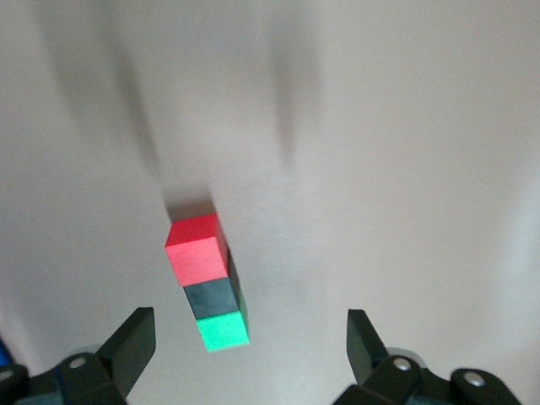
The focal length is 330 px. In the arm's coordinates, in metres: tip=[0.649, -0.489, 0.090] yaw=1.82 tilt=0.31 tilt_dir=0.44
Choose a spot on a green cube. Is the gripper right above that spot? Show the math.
Green cube: pixel (224, 331)
Spot straight below the gripper: (251, 240)
Gap right in the image ≈ -0.022 m
Gap up in the image ≈ -0.050 m
Image right, in the arm's axes = (cos(yaw), sin(yaw)) = (cos(1.82), sin(1.82)) = (-0.247, 0.969)
Image up, in the arm's axes = (-sin(yaw), cos(yaw)) = (-0.969, -0.247)
Move = gap right × image right + gap up × image up = -0.022 × (-0.247, 0.969) + (-0.050) × (-0.969, -0.247) = (0.054, -0.009) m
Goal = tip + move = (0.649, -0.489) + (0.054, -0.009) = (0.703, -0.498) m
Length of the move = √(0.054² + (-0.009)²) = 0.055 m
Lined up (within 0.02 m)? 0.055 ≥ 0.02, so no
